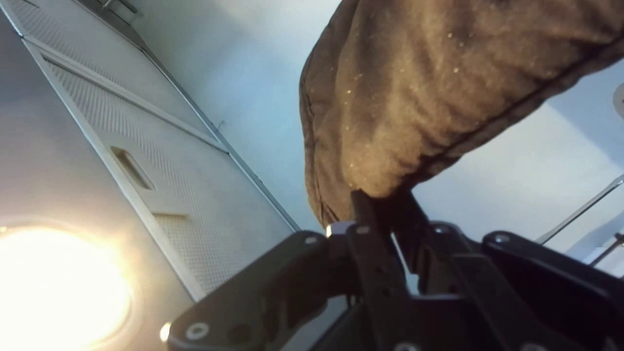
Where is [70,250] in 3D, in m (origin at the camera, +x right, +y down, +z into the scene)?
(-0.100, 0.030, 0.147)

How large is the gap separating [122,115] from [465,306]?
30.8 cm

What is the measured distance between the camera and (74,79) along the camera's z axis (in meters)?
0.29

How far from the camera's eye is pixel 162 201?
0.791 feet

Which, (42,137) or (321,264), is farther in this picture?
(42,137)

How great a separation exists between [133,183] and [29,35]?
0.17 meters

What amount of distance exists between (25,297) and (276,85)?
19.86 inches

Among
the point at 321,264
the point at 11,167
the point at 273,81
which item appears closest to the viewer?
the point at 321,264

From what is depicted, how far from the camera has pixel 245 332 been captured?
0.281 ft

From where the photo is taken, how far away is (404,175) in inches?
5.45

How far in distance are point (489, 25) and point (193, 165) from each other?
11.97 inches

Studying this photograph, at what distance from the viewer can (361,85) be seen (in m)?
0.14

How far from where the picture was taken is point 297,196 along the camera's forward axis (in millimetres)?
532

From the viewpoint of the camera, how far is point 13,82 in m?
0.22

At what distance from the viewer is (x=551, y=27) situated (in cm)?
10.0

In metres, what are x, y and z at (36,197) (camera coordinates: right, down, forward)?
(-0.122, 0.009, 0.157)

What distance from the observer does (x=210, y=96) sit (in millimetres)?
616

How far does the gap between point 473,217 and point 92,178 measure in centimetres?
44.7

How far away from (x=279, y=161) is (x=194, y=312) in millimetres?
469

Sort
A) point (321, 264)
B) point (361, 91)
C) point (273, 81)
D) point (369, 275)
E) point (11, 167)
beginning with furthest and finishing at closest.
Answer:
1. point (273, 81)
2. point (11, 167)
3. point (361, 91)
4. point (321, 264)
5. point (369, 275)

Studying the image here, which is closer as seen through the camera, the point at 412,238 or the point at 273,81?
the point at 412,238

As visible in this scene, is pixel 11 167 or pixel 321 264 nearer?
pixel 321 264

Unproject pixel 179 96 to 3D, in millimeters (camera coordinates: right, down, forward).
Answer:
(-215, -127, 567)
